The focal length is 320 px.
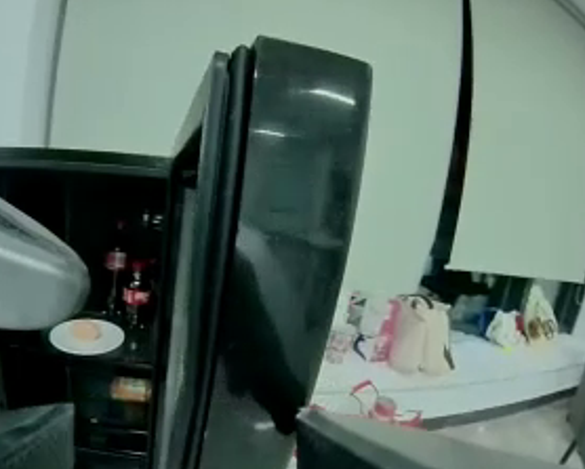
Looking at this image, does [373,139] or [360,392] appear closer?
[360,392]

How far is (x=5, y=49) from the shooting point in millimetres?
650

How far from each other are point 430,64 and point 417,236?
2.615ft

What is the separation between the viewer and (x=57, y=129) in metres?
0.89

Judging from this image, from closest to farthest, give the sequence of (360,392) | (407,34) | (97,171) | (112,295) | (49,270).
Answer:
(49,270)
(97,171)
(112,295)
(360,392)
(407,34)

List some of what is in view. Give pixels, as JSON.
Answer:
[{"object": "fridge door", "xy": [249, 278]}]

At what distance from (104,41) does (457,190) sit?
5.547 feet

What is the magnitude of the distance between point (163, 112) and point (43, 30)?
507 millimetres

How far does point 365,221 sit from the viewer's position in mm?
1475

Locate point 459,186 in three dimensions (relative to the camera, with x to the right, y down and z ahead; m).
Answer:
(0.830, -0.235, 1.595)

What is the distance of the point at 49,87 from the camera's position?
2.703 feet

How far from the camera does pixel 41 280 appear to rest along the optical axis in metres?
0.07

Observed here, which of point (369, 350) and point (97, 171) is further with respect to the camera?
point (369, 350)

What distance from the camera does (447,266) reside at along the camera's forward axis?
1.63 metres

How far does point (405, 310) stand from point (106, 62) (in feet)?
5.08

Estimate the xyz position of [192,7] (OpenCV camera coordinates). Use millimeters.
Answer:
(-310, -850, 1002)

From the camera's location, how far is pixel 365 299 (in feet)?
4.76

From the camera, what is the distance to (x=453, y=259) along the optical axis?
162.4cm
